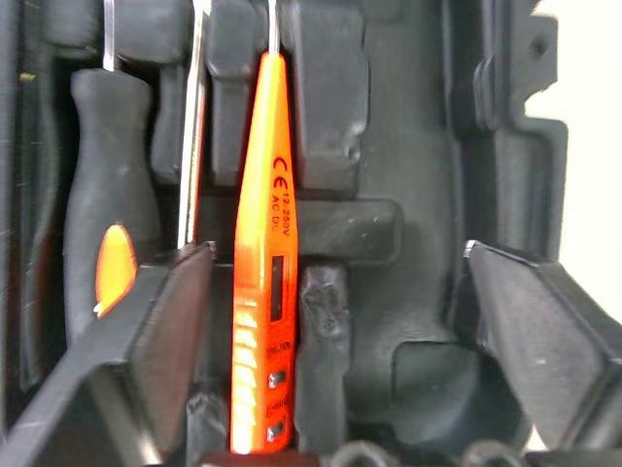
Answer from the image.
Measured from the camera, the black-handled screwdriver at pixel (107, 194) is 9.1 cm away.
The z-distance from the camera to the point at (486, 167) is 10.9 cm.
The segment joining the point at (360, 146) and the black-handled screwdriver at pixel (107, 194) has a length of 6.3 cm.
The point at (360, 146) lies at roughly 9.9 cm from the camera.
